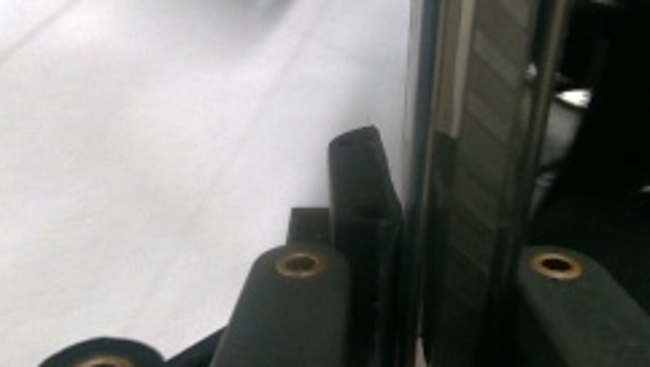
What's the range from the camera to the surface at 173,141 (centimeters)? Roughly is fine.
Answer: 23
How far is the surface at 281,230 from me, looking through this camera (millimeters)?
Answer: 216
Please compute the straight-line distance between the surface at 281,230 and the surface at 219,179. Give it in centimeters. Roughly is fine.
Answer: 3
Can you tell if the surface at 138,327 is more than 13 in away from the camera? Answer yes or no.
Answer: No
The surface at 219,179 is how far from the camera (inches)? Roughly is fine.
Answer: 9
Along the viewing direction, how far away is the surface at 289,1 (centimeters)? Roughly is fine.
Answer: 32
